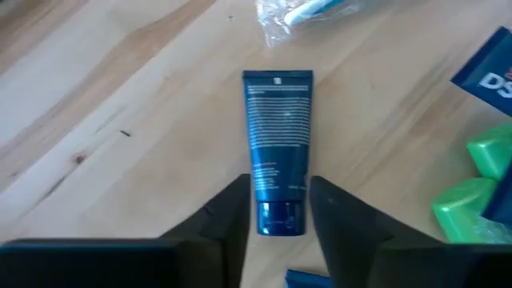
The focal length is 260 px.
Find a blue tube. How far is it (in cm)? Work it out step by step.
Pixel: (278, 148)
Edges: (278, 70), (278, 235)
Apparent size = 235 - 70 = 165 px
Actual size ≈ 9.1 cm
Depth = focal length * actual size / apparent size = 260 * 9.1 / 165 = 14.3 cm
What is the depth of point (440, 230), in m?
0.167
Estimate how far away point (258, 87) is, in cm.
14.5
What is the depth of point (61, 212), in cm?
16.0
